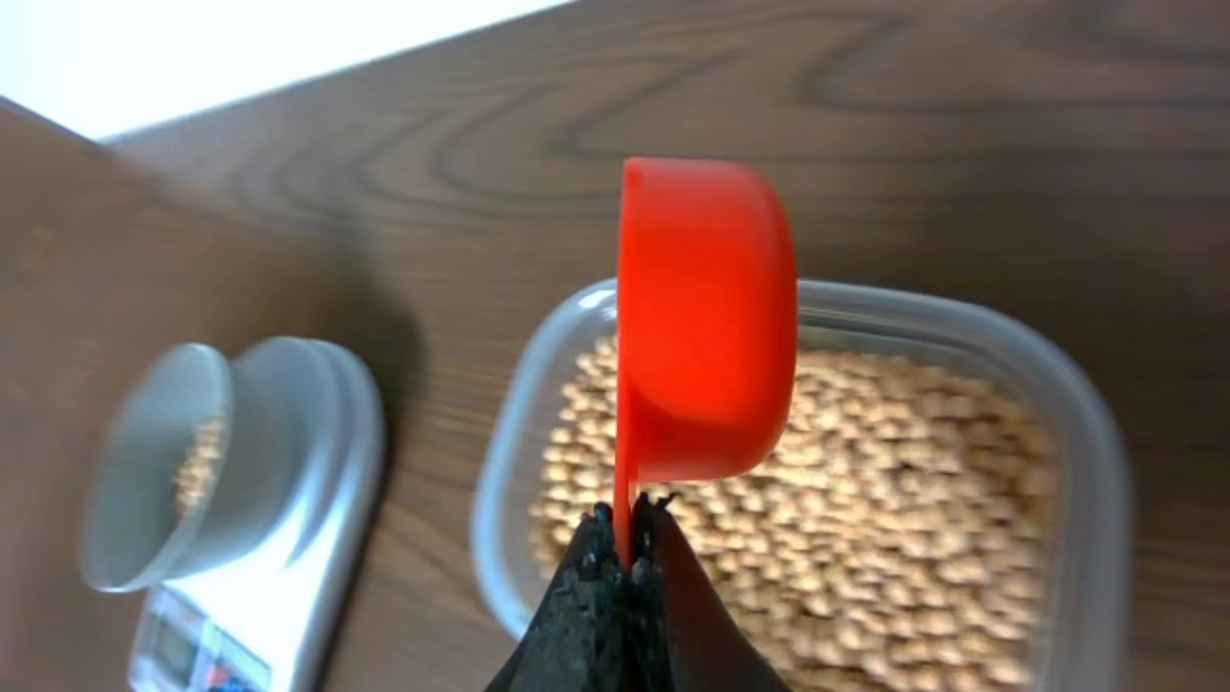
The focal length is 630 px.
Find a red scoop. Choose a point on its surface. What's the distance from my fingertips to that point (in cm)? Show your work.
Where the fingertips would meet: pixel (607, 571), depth ≈ 9.5 cm
Red scoop: pixel (706, 252), depth ≈ 9.4 cm
Forward = object depth - fingertip depth = 9.4 - 9.5 = -0.1 cm
Right of the fingertips ≈ 1.5 cm
Down from the fingertips ≈ -4.8 cm
Total distance = √(forward² + right² + down²) = √((-0.1)² + 1.5² + (-4.8)²) = 5.0 cm
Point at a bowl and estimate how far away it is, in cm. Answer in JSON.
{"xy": [164, 414], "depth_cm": 34.4}
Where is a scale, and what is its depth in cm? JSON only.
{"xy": [237, 616], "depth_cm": 33.1}
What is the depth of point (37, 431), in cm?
63.1
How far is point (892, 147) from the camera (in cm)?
24.6
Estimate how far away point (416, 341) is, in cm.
35.9
